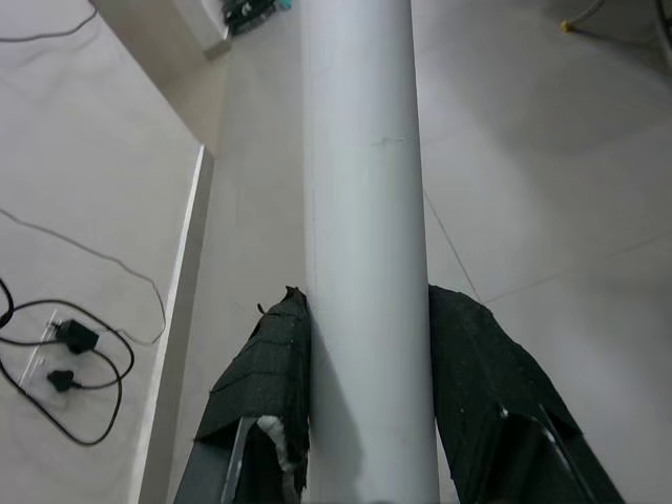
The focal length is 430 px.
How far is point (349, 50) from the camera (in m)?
0.10
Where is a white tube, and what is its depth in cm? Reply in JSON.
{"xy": [372, 417], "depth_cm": 7.8}
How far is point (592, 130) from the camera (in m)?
0.90
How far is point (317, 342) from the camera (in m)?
0.09
